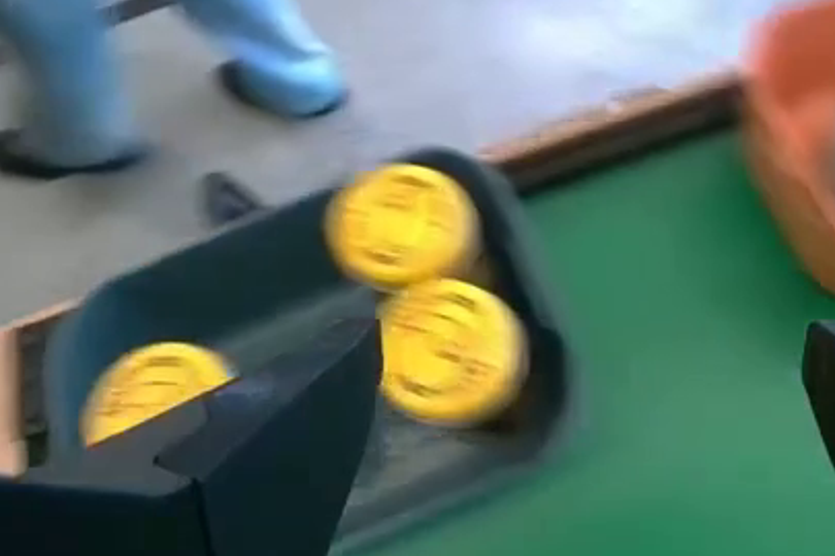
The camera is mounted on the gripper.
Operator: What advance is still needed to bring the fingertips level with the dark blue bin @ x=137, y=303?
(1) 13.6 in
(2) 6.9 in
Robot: 2
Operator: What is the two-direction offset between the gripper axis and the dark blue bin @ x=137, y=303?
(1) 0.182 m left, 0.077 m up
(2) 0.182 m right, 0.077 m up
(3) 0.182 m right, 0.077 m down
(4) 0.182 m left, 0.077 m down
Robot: 4
